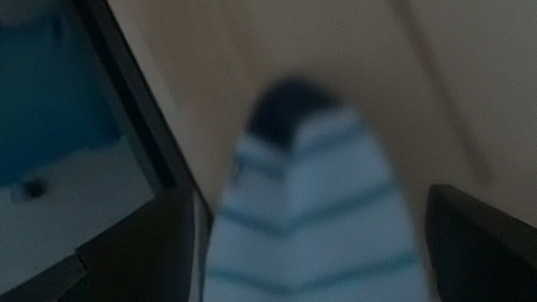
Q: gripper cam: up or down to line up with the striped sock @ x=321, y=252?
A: down
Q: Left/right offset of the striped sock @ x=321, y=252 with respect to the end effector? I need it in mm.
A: 8 millimetres to the right
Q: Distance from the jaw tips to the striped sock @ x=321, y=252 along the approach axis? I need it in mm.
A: approx. 43 millimetres
